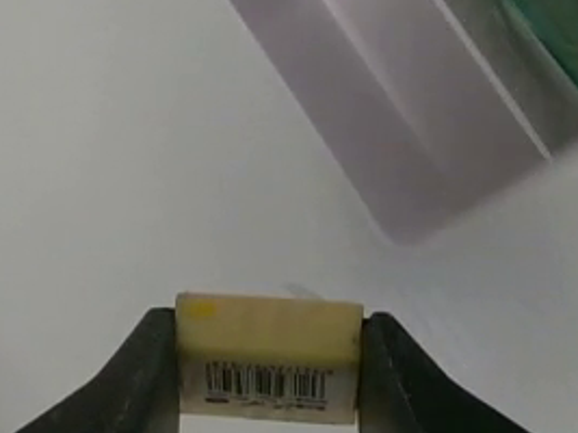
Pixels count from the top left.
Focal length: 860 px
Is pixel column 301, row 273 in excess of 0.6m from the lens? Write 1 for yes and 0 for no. 0
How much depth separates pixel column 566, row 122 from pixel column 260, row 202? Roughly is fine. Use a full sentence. Compared with pixel column 566, row 122, pixel column 260, row 202 is farther from the lens by 0.06m.
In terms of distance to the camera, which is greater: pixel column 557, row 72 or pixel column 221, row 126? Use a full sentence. Of the two, pixel column 557, row 72 and pixel column 221, row 126, the farther is pixel column 221, row 126.
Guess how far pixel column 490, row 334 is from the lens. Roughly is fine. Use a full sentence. As far as I can tell, pixel column 490, row 334 is 0.27m from the camera.
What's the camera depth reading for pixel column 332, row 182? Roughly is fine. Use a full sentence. The picture puts pixel column 332, row 182 at a depth of 0.29m.
